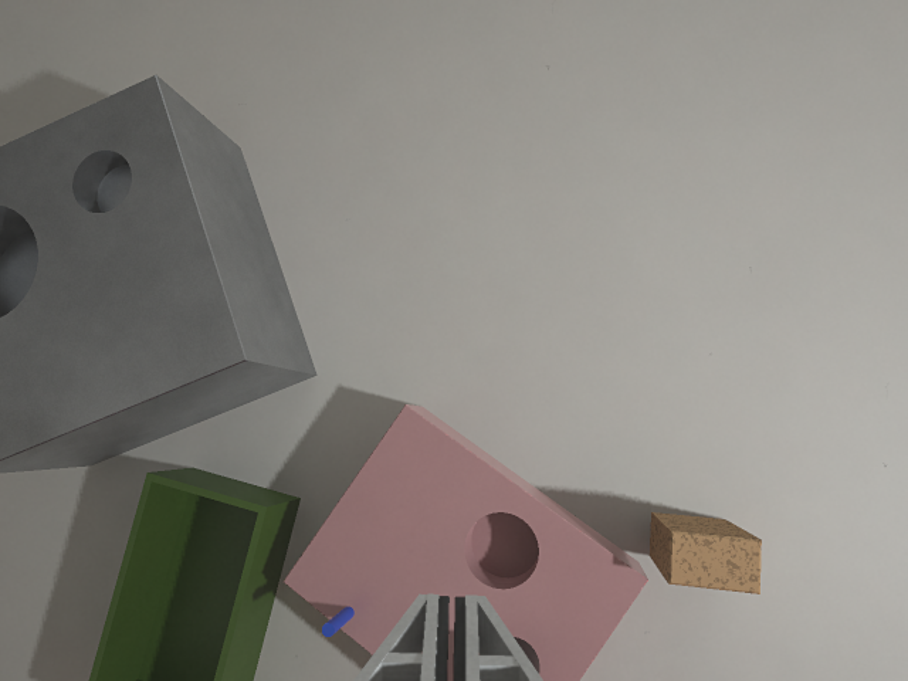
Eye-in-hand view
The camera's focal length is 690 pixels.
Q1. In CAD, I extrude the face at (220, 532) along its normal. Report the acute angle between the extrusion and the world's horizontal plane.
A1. 90 degrees

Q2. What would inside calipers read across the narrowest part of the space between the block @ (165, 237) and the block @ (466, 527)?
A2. 5.3 cm

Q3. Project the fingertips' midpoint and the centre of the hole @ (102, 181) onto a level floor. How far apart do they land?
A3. 21.6 cm

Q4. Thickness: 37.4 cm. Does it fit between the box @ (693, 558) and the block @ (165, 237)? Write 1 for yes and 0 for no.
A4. 0

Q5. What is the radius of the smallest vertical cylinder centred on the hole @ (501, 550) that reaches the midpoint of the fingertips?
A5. 1.5 cm

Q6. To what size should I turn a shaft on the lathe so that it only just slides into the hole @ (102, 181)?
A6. 2.7 cm

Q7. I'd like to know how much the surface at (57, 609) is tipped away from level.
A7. 0 degrees

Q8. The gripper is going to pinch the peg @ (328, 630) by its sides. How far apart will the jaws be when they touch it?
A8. 0.5 cm

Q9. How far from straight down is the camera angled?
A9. 12 degrees

